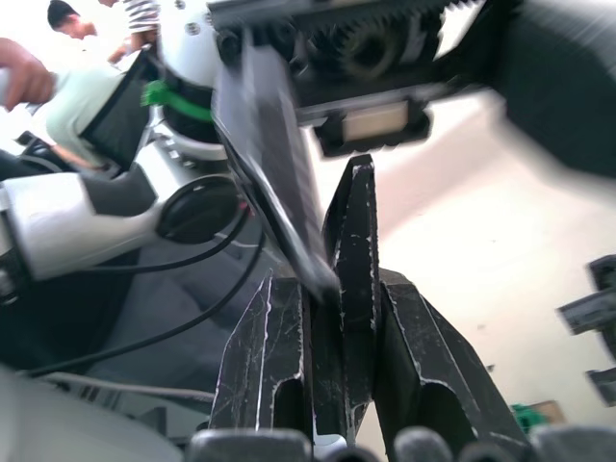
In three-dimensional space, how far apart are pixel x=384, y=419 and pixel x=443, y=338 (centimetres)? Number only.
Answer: 2
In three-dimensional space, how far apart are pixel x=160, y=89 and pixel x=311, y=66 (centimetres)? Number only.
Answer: 14
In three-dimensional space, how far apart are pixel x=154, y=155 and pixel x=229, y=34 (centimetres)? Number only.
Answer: 17
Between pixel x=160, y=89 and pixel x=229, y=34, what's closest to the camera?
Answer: pixel x=229, y=34
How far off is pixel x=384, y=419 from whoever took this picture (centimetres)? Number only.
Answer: 7
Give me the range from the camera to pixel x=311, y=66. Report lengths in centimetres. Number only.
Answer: 10
